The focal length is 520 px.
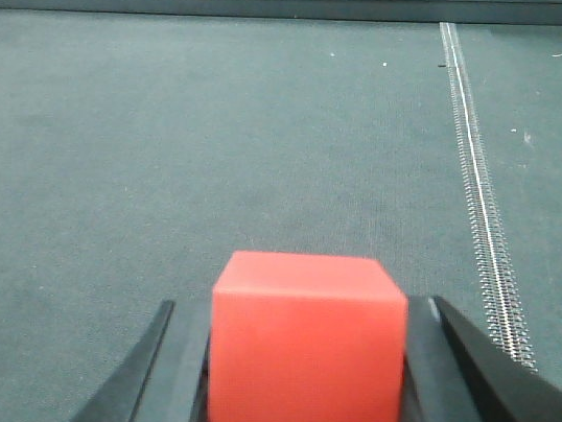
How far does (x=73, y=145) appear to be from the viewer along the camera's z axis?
656 mm

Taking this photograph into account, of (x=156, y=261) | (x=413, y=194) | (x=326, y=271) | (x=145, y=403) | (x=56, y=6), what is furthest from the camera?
(x=56, y=6)

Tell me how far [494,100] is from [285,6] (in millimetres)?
474

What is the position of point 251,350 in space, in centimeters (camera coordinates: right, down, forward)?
(-0.5, 2.4, 9.0)

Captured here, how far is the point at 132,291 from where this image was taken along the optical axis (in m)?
0.45

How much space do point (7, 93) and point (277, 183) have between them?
47.5 cm

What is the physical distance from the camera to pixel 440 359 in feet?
0.30

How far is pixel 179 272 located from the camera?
469 mm

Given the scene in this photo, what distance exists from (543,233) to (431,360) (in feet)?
1.50

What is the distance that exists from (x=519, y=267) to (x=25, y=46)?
88.3 cm

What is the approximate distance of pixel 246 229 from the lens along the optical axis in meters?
0.51

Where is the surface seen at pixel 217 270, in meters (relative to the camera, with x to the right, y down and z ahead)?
(-0.057, 0.053, 0.469)

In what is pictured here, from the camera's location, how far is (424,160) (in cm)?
59.7

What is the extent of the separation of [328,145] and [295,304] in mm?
554

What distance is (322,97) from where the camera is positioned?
2.410ft

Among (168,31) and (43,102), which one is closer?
(43,102)

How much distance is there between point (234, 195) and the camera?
0.56 meters

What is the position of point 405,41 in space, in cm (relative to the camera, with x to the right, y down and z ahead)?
(21.6, -29.5, 88.4)

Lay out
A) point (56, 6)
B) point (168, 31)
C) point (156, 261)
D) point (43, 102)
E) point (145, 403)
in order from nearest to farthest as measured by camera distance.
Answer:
1. point (145, 403)
2. point (156, 261)
3. point (43, 102)
4. point (168, 31)
5. point (56, 6)

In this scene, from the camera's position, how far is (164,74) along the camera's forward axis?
0.82m

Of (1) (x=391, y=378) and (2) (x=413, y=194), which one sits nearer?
(1) (x=391, y=378)

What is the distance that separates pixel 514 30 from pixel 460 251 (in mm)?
599

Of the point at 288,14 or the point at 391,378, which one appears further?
the point at 288,14
